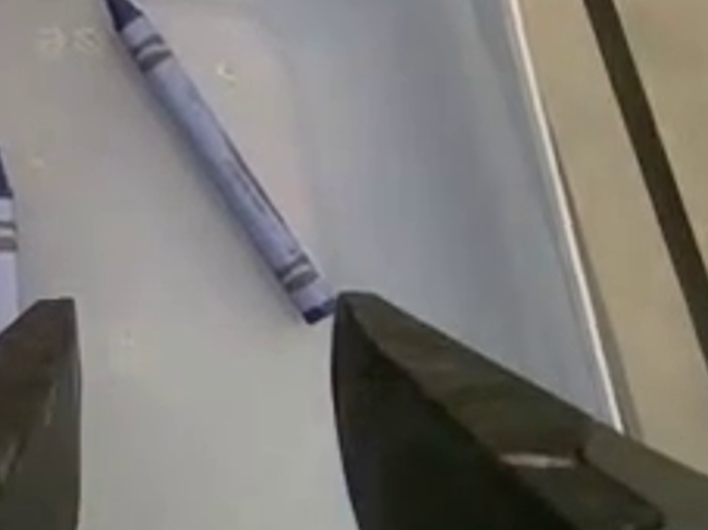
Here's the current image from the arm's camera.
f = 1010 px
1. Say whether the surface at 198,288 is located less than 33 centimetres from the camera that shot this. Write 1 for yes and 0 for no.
1
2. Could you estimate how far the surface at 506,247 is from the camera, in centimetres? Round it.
around 21 centimetres
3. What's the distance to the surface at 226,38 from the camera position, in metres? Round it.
around 0.25 metres
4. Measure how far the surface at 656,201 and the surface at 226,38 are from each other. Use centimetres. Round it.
around 158 centimetres
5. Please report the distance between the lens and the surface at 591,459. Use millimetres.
around 75 millimetres
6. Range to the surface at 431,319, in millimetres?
around 229 millimetres
